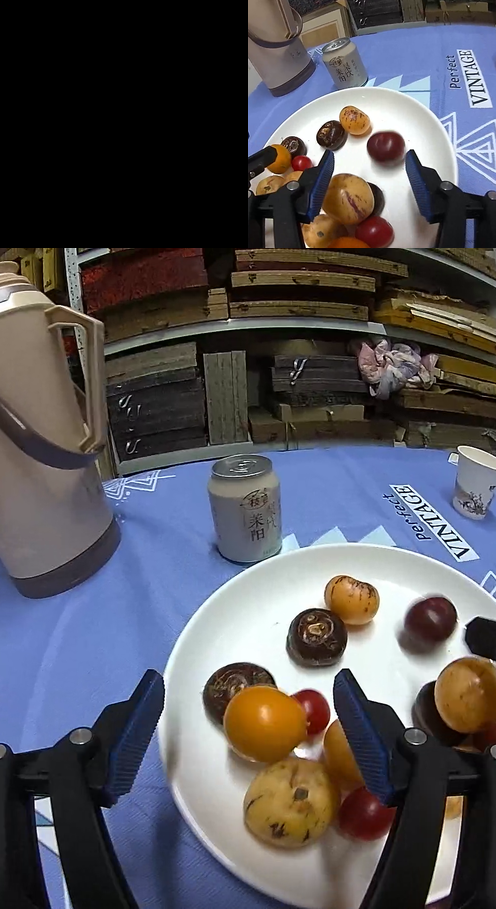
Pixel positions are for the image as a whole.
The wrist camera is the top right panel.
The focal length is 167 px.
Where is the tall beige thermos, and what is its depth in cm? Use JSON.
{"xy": [266, 29], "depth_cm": 29.3}
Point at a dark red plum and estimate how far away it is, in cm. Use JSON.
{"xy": [386, 149], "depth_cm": 15.7}
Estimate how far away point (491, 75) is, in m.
0.230
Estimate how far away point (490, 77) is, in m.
0.228
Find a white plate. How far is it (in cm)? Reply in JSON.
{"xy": [426, 121], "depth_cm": 17.8}
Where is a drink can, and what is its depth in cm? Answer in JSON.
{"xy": [344, 67], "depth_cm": 27.4}
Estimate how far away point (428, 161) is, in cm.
16.3
